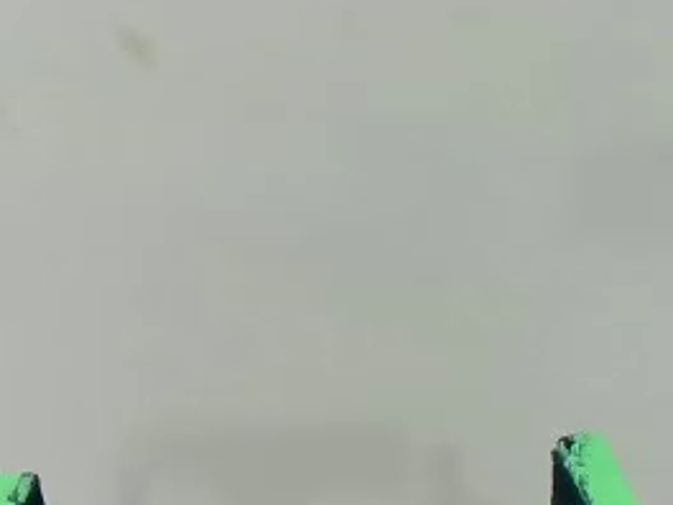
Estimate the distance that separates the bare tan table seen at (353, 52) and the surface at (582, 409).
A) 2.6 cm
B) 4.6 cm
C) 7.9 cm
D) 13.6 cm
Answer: D
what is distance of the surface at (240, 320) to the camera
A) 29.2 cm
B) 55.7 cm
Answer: A
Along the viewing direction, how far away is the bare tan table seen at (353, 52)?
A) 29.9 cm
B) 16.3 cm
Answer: A
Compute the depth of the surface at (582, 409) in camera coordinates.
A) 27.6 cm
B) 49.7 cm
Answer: A
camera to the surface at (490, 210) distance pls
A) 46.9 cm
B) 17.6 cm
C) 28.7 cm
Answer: C
